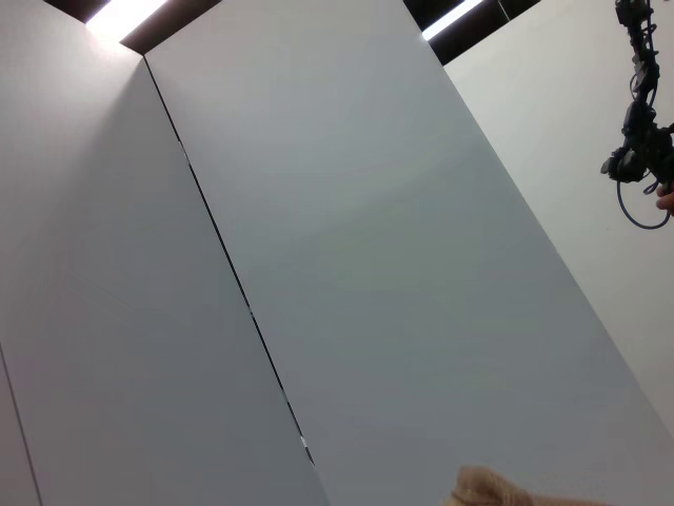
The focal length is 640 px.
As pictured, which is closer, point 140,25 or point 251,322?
point 251,322

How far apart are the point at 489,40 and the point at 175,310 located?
1.963 metres

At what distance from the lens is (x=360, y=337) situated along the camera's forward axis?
899 millimetres

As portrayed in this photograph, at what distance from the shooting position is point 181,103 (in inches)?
43.00

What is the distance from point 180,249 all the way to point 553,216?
5.276 ft

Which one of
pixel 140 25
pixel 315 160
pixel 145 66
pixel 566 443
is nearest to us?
pixel 566 443

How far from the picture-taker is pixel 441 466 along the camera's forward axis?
2.713 feet

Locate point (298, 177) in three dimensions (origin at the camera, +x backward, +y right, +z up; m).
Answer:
(-0.980, -0.048, 0.120)

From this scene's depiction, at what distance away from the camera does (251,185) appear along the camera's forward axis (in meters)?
1.013

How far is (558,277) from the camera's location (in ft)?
2.633

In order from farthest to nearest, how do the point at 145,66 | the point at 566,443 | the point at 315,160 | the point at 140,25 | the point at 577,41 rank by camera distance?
1. the point at 140,25
2. the point at 577,41
3. the point at 145,66
4. the point at 315,160
5. the point at 566,443

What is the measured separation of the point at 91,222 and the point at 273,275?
290mm

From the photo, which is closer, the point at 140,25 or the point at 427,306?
the point at 427,306

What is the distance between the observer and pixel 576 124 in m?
2.211

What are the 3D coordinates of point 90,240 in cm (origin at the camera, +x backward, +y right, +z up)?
(-75.4, -28.0, 1.8)

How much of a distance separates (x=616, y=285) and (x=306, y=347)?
1472 mm

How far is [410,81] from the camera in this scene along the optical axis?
0.927 meters

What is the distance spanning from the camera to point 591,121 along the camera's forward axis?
219.2 centimetres

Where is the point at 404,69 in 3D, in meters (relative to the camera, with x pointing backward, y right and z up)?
(-0.933, 0.108, 0.271)

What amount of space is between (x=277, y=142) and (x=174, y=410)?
45.9 centimetres

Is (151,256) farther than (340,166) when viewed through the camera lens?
No

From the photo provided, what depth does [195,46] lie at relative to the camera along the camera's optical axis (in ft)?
3.614

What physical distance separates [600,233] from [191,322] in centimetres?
166.4
